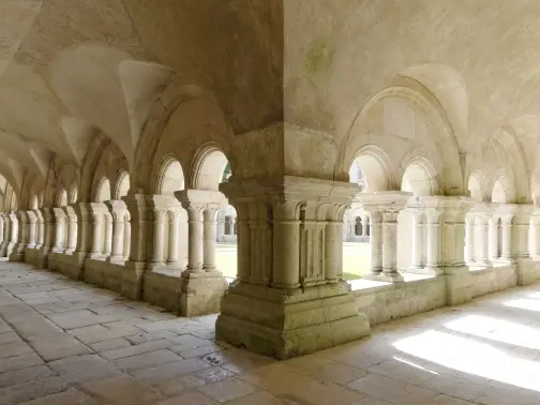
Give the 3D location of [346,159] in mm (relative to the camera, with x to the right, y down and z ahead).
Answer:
(915, -510, 5144)

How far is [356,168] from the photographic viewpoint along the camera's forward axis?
2584cm

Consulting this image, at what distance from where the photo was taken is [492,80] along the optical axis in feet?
20.7

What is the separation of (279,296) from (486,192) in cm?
563

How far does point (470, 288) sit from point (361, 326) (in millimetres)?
3064

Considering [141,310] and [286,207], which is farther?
[141,310]

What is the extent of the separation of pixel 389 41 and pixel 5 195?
16.9 meters

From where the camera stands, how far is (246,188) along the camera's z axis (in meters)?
4.53

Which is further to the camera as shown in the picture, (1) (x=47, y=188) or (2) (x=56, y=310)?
(1) (x=47, y=188)

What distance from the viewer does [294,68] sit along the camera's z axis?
4.18m

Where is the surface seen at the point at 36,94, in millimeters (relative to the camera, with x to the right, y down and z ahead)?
(-3968, -1837, 7897)

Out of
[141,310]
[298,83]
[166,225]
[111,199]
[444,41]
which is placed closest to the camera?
[298,83]

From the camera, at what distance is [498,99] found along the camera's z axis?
21.9 ft

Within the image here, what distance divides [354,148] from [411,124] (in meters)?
1.30

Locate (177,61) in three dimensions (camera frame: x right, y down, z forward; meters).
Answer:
(-1.04, -1.60, 5.15)

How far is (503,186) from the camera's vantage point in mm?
8807

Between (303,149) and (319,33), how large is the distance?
3.59 ft

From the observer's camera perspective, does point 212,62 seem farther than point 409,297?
No

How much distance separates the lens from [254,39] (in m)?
4.22

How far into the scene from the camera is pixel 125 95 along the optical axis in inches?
263

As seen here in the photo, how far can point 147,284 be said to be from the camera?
274 inches

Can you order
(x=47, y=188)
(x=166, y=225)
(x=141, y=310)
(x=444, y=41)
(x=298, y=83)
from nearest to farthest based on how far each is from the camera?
(x=298, y=83) < (x=444, y=41) < (x=141, y=310) < (x=166, y=225) < (x=47, y=188)

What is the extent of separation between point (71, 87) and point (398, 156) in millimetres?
5076
